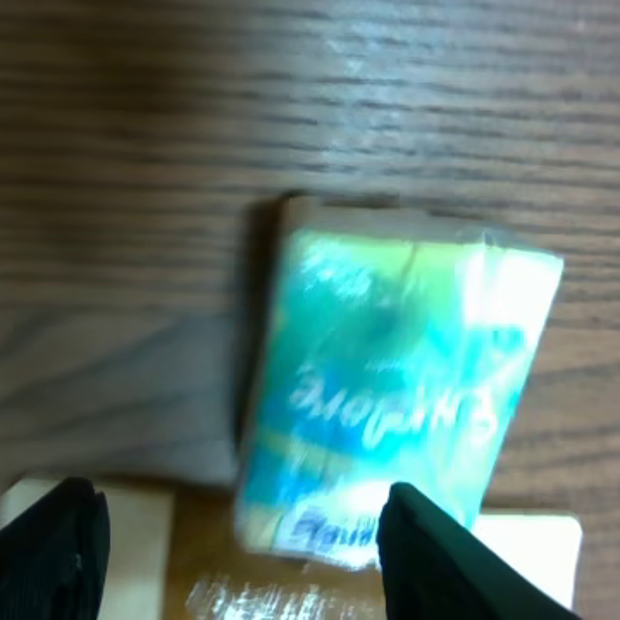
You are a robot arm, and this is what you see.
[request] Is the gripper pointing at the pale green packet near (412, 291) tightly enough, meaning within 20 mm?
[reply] no
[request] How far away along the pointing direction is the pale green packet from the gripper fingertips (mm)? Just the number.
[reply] 26
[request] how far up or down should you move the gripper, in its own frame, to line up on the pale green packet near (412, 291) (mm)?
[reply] up by 29
